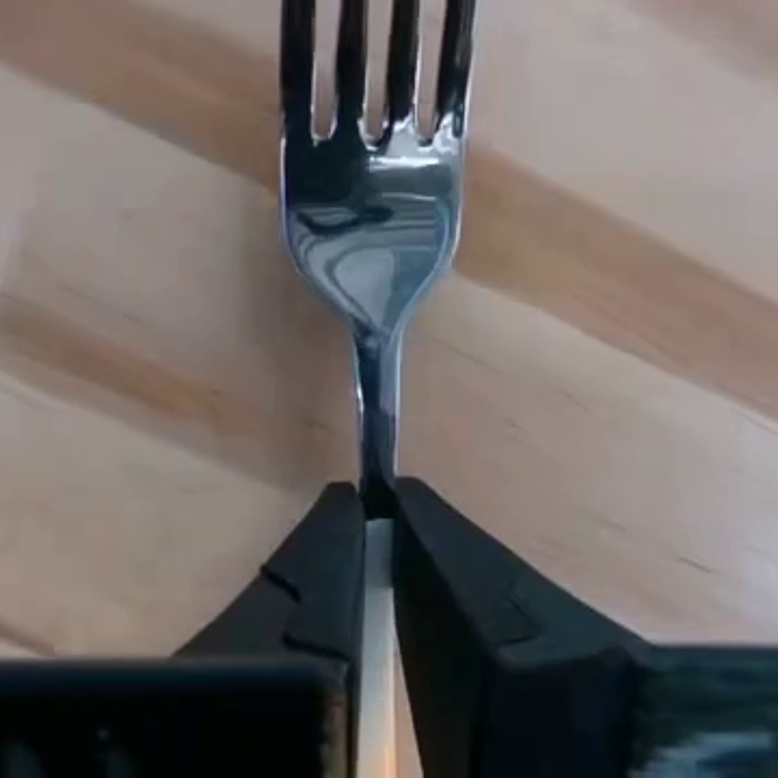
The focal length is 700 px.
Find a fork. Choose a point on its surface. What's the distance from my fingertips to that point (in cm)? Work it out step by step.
Where the fingertips would meet: pixel (377, 510), depth ~ 10.9 cm
Fork: pixel (370, 195), depth ~ 9.8 cm
Forward = object depth - fingertip depth = 9.8 - 10.9 = -1.1 cm
Right of the fingertips ~ -0.2 cm
Down from the fingertips ~ -4.6 cm
Distance = sqrt(forward**2 + right**2 + down**2) = sqrt((-1.1)**2 + (-0.2)**2 + (-4.6)**2) = 4.7 cm
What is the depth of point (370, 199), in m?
0.098
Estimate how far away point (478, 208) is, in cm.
10.7
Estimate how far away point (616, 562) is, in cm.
12.2
